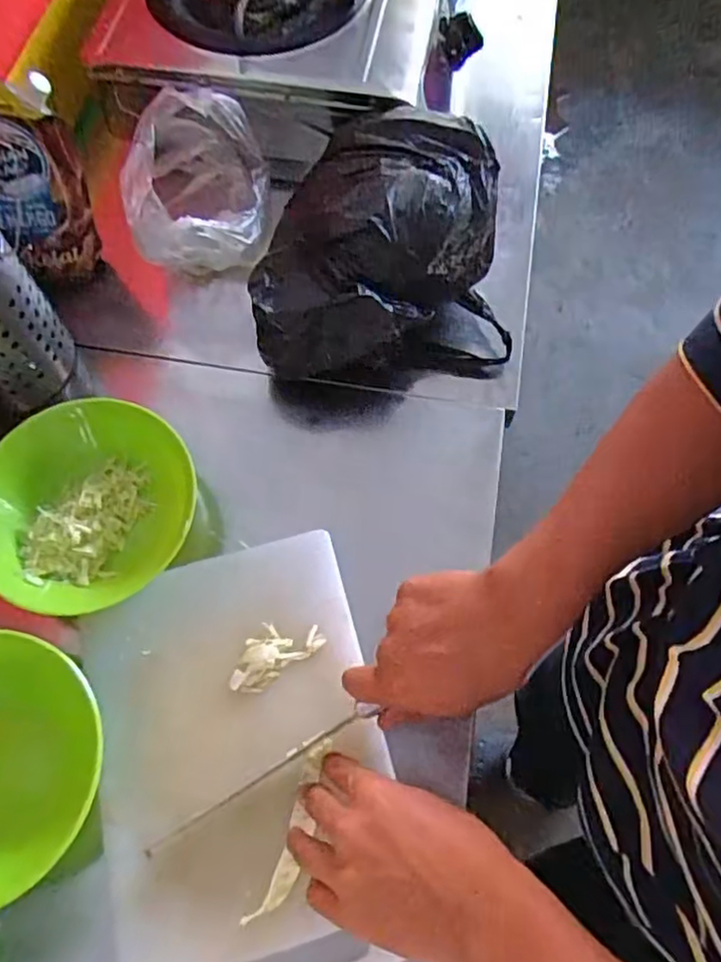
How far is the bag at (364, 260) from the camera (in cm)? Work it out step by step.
Opposite edges: (380, 111), (378, 363)
Physical size: about 22.4 cm
Size in the image = sqrt((380 - 378)^2 + (363 - 111)^2) = 252 px
Focal length: about 660 px
Distance from the camera = focal length * physical size / size in the image = 660 * 22.4 / 252 = 58.7 cm
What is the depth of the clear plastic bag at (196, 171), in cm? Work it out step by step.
Opposite edges: (198, 88), (198, 276)
Physical size: about 17.1 cm
Size in the image = 276 - 88 = 188 px
Distance from the camera = focal length * physical size / size in the image = 660 * 17.1 / 188 = 60.0 cm
